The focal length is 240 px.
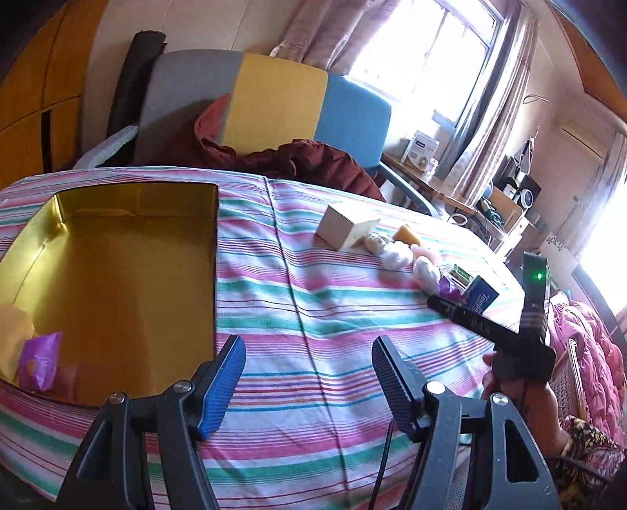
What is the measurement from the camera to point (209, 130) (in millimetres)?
660

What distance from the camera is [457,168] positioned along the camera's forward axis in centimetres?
141.5

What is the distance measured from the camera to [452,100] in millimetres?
1205

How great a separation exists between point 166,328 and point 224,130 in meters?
0.877

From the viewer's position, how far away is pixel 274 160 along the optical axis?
2.224ft

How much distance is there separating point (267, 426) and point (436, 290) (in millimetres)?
306

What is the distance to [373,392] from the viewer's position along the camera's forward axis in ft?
0.650

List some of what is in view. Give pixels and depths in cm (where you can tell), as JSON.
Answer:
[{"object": "gold tin", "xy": [117, 283], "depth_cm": 19.2}, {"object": "pale yellow block", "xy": [12, 334]}, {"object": "striped cloth", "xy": [313, 306], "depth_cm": 25.9}, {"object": "purple packet", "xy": [37, 365]}]

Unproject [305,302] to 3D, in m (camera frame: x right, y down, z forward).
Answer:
(-0.003, 0.031, 0.260)

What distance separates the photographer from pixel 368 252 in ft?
1.248

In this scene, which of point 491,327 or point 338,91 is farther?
point 338,91

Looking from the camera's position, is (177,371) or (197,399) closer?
(197,399)

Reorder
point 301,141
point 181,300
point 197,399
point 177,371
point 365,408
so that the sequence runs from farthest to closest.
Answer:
point 301,141 > point 181,300 > point 365,408 > point 177,371 > point 197,399

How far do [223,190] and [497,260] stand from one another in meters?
0.913

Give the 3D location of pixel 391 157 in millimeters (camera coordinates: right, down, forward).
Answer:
(496, -690, 1256)

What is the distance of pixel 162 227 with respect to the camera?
0.884 feet

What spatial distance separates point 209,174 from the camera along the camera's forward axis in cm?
41.0

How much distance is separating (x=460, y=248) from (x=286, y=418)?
65.0 centimetres
